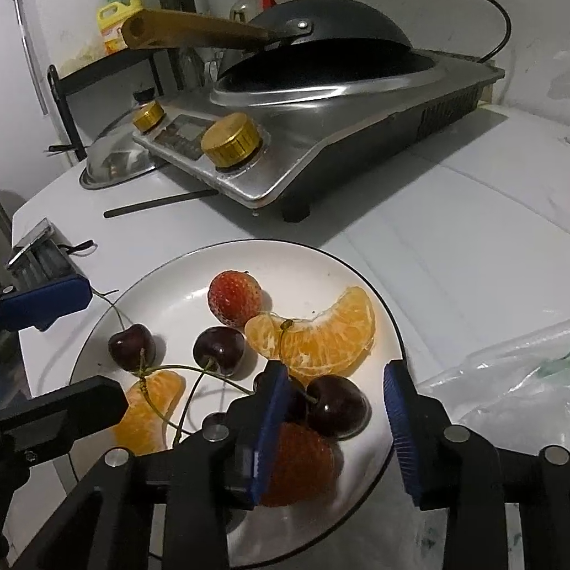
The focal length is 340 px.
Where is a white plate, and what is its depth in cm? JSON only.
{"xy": [301, 278], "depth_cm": 19.7}
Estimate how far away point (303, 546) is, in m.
0.090
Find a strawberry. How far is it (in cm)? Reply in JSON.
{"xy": [234, 293], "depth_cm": 17.4}
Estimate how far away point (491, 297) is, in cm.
19.9
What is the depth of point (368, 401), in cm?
14.3
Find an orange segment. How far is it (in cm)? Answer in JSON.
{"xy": [329, 343], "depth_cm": 15.4}
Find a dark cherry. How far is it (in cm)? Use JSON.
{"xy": [123, 346], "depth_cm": 16.1}
